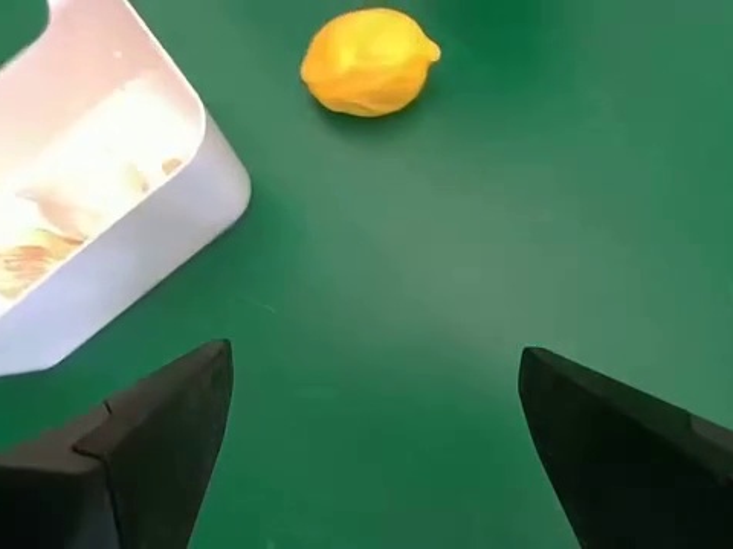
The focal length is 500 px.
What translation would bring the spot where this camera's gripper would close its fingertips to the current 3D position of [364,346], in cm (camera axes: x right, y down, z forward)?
(-0.5, 1.8, 14.8)

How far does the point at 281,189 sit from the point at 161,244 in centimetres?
7.4

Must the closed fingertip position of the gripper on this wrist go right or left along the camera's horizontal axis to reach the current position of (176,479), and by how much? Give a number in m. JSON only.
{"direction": "left", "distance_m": 0.033}

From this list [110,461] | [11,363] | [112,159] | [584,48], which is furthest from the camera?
[112,159]

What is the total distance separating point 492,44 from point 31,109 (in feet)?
0.877

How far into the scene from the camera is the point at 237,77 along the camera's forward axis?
0.298 metres

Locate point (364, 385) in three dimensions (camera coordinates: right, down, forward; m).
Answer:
(-0.002, 0.056, 0.253)

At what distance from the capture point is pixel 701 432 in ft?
0.232

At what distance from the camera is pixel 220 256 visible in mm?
278

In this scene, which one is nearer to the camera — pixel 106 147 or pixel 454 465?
pixel 454 465

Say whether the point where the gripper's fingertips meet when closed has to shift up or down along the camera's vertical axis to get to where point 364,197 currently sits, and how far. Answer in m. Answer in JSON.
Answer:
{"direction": "up", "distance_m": 0.061}

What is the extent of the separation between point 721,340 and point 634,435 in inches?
7.95

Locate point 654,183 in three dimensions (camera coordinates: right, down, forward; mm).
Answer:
(141, -45, 251)

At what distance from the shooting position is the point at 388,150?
275 millimetres

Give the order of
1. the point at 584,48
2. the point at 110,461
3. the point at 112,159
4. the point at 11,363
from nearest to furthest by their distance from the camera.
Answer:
1. the point at 110,461
2. the point at 11,363
3. the point at 584,48
4. the point at 112,159

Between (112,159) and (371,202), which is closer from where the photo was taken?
(371,202)

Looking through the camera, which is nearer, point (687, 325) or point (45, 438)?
point (45, 438)

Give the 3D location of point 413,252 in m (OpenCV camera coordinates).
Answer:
(0.024, -0.012, 0.262)

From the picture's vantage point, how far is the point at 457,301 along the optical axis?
0.836 feet

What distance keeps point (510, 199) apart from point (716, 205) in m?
0.094

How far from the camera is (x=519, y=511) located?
233 millimetres

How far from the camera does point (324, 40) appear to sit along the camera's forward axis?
24.9 cm

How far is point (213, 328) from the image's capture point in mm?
271

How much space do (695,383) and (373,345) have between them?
14.8cm

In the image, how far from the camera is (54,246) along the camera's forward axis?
9.98 inches

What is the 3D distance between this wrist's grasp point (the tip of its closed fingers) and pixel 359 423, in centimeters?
15.2

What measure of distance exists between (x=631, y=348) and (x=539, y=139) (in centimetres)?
11.3
